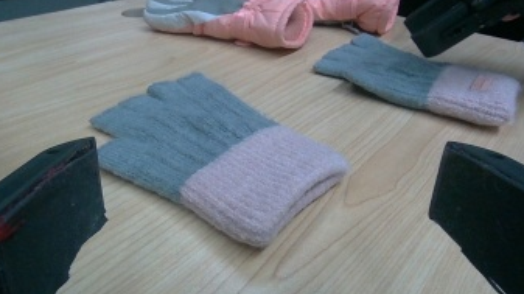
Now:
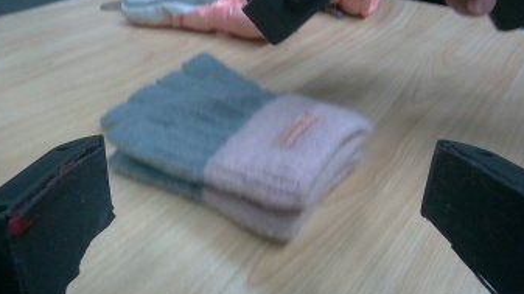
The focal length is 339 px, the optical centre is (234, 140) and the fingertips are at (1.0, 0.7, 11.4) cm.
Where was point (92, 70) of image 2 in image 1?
[115, 70]
